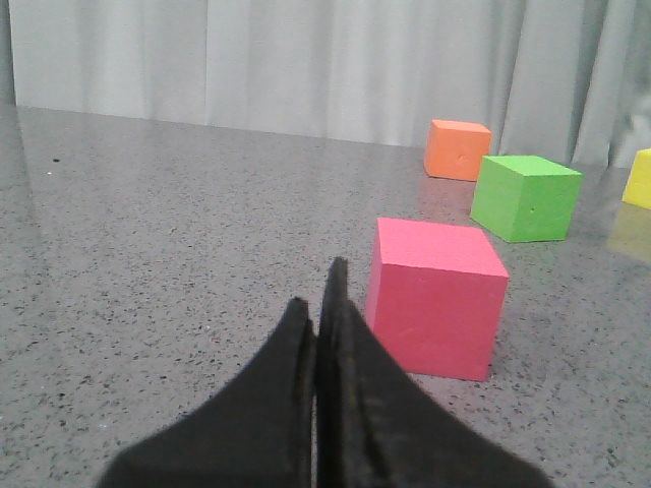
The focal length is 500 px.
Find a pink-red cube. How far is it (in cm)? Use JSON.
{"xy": [439, 277], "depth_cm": 23.6}
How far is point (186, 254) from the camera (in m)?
0.356
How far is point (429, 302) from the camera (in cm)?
24.2
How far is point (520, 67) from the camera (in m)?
0.696
